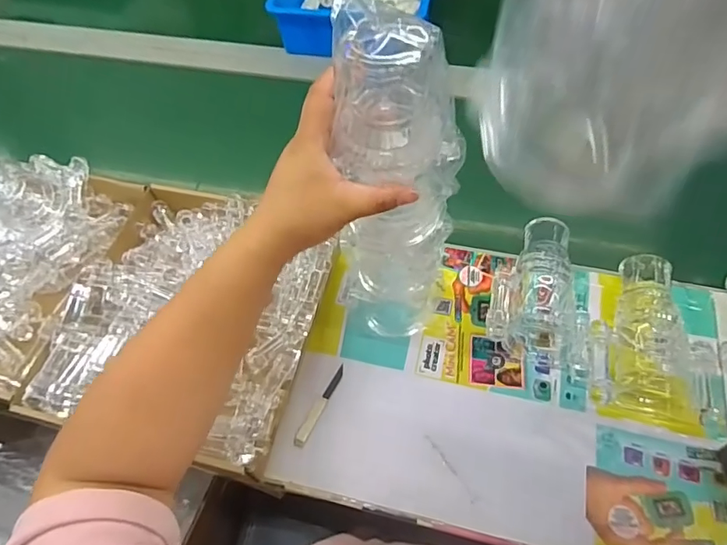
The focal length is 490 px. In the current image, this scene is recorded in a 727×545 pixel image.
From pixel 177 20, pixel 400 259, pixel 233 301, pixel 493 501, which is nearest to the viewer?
pixel 233 301

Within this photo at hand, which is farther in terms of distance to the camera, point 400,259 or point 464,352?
point 464,352

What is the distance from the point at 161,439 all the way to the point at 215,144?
872 millimetres

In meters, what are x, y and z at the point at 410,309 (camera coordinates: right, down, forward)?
(0.053, 0.042, 0.556)

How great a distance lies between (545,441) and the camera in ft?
1.701

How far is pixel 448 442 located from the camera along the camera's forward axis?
52.4 centimetres

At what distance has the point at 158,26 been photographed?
57.59 inches

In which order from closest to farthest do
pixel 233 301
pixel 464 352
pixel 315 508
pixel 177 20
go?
pixel 233 301 → pixel 464 352 → pixel 315 508 → pixel 177 20

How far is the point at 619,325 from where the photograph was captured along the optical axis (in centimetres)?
54.6

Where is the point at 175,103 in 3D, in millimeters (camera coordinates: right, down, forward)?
(-394, -355, 1034)

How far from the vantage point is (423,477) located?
20.08 inches

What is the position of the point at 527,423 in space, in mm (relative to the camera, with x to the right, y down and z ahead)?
(179, 165, 529)

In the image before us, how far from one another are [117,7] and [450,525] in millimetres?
1541

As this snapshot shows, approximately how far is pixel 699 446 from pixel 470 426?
234 millimetres

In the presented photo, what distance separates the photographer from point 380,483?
0.511 metres

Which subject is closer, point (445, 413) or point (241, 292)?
point (241, 292)

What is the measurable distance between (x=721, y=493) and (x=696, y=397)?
0.310 ft

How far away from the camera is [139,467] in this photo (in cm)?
34.3

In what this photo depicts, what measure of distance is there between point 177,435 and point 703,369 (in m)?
0.505

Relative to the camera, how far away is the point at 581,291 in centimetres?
60.0

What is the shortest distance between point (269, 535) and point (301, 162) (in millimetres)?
473

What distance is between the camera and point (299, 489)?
516 millimetres

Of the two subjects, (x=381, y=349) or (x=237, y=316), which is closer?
(x=237, y=316)
